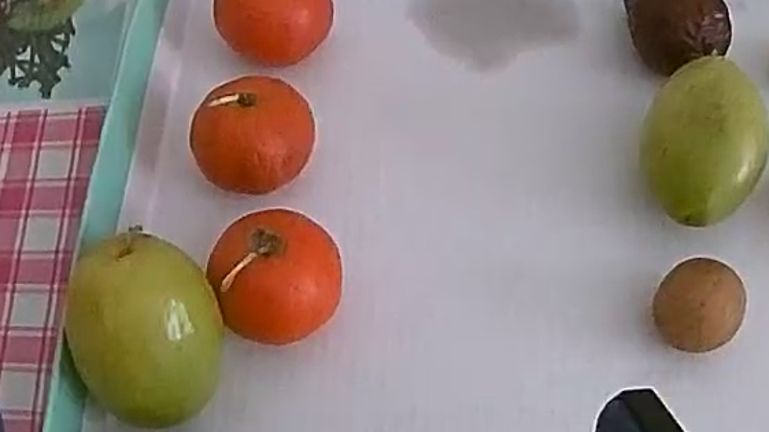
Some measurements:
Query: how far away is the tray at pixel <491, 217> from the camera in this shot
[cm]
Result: About 24.3 cm.
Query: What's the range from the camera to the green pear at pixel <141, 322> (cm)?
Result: The depth is 19.2 cm.
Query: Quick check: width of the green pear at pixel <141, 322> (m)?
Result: Just about 0.038 m.
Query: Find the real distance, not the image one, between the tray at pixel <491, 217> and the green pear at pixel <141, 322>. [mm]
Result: Approximately 108 mm.
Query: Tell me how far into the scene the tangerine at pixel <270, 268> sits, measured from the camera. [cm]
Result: That's 20.9 cm.
